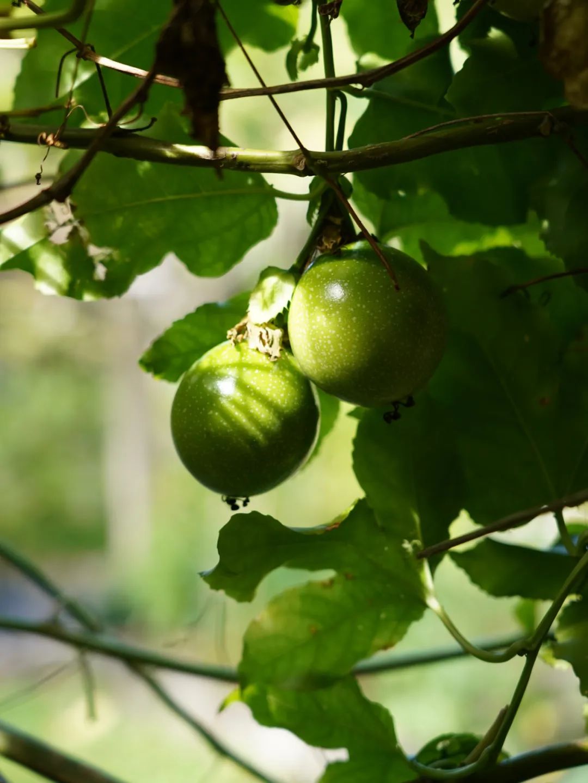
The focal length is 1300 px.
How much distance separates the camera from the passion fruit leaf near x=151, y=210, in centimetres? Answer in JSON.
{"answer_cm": 46.8}
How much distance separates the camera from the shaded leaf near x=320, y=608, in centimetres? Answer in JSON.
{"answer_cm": 46.7}
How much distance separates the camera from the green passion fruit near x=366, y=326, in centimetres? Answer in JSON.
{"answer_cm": 42.1}
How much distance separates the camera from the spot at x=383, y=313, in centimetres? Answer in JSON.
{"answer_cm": 42.0}
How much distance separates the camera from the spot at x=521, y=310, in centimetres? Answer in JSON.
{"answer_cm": 46.0}
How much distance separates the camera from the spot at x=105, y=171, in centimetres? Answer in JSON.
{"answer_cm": 45.5}
